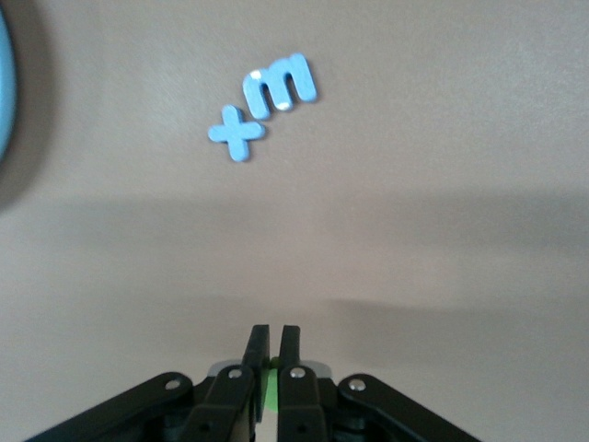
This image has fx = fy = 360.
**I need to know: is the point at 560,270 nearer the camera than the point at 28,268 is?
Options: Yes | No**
Yes

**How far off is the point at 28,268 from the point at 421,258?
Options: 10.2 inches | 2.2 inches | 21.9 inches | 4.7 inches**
10.2 inches

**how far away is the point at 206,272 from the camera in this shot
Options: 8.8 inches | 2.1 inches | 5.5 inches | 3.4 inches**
8.8 inches

